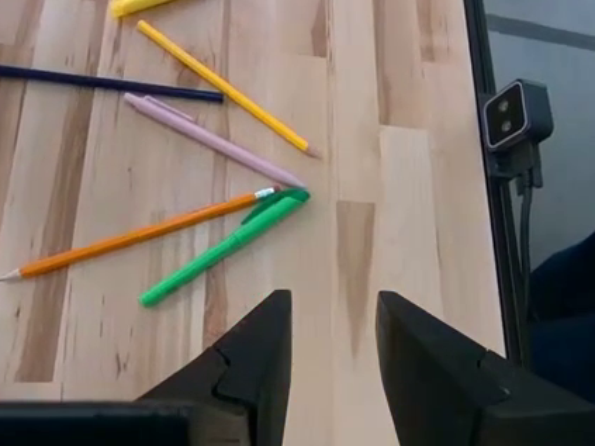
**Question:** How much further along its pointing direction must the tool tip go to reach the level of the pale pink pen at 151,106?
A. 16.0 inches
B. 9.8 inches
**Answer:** B.

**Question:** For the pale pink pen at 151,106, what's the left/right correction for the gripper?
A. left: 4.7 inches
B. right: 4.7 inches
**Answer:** A.

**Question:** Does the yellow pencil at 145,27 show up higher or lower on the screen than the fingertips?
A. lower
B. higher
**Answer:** B.

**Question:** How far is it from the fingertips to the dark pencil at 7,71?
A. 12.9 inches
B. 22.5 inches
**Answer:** A.

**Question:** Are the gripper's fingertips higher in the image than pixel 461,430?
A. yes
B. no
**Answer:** A.

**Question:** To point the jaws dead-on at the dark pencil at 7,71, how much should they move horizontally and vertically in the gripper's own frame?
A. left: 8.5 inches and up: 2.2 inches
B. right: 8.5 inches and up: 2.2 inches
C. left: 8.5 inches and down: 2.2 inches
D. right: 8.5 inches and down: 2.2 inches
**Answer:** A.

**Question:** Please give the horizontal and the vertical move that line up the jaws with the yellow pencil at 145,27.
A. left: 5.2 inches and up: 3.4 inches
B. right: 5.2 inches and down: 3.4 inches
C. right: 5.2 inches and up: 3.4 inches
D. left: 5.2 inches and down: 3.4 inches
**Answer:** A.

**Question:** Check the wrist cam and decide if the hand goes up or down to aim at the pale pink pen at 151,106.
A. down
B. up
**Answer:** B.

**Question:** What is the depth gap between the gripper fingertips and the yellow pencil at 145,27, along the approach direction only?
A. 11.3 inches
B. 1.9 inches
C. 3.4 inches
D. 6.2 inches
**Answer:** A.

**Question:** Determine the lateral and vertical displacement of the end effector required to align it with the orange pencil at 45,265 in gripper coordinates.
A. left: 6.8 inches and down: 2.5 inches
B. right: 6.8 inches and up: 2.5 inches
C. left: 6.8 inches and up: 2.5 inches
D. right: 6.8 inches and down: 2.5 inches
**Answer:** A.

